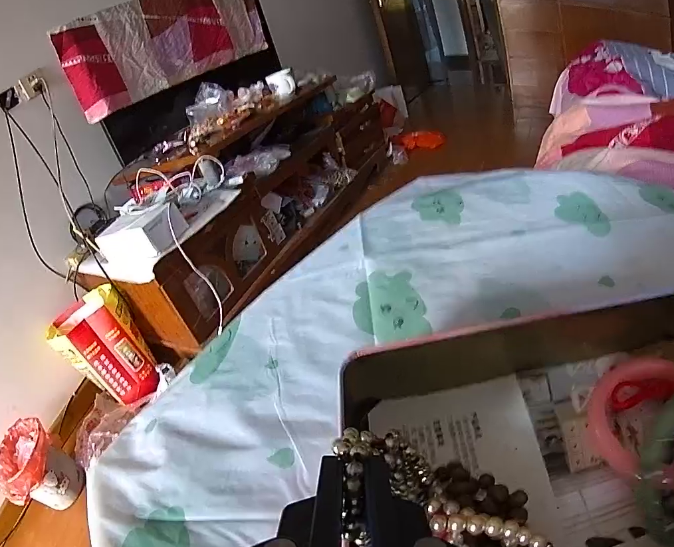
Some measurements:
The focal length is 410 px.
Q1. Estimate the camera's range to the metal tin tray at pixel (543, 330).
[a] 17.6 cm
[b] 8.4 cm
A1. [a] 17.6 cm

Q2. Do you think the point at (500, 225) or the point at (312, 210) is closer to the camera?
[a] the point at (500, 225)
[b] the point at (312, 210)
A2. [a] the point at (500, 225)

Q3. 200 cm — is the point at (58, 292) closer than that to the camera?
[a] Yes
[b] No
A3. [a] Yes

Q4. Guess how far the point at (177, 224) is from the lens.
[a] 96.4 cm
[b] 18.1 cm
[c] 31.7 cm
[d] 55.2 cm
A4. [a] 96.4 cm

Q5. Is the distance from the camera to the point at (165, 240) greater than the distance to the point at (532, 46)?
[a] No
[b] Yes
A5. [a] No

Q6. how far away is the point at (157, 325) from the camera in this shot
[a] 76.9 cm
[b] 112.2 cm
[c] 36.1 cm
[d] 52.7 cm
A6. [b] 112.2 cm

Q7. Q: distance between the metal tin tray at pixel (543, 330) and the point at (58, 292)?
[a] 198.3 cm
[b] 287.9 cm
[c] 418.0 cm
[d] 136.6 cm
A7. [d] 136.6 cm

